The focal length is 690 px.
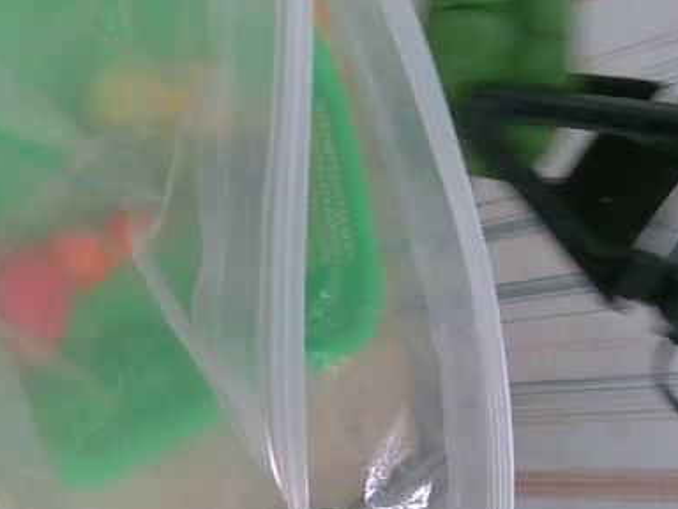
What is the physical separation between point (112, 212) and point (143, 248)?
2.5 centimetres

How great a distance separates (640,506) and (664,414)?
0.11 m

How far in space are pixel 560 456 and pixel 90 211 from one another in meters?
0.63

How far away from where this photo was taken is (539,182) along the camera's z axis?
22.4cm

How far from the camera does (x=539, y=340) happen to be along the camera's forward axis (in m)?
0.79

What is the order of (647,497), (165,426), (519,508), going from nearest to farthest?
1. (165,426)
2. (647,497)
3. (519,508)

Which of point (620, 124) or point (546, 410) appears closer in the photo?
point (620, 124)

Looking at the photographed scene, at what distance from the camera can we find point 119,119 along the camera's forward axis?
0.36m

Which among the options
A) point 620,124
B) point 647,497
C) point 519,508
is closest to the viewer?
point 620,124

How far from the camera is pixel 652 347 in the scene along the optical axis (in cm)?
72.8

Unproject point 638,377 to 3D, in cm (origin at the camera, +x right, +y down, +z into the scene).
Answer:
(31.5, 13.0, 73.6)

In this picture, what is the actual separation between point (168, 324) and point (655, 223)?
224 millimetres

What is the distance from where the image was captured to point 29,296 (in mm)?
328

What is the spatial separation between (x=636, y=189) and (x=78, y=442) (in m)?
0.27

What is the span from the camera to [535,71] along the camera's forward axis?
8.62 inches

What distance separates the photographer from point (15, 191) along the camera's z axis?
1.096 ft

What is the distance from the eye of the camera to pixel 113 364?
0.34 meters

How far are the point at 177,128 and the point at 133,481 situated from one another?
0.599 feet

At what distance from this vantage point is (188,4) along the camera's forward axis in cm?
37.7

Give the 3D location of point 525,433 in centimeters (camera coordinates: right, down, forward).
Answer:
(21.6, 20.9, 80.2)

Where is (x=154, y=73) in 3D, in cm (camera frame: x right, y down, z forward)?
(-9.8, -9.6, 36.6)

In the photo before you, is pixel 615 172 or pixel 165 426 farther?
pixel 165 426

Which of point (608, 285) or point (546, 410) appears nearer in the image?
point (608, 285)
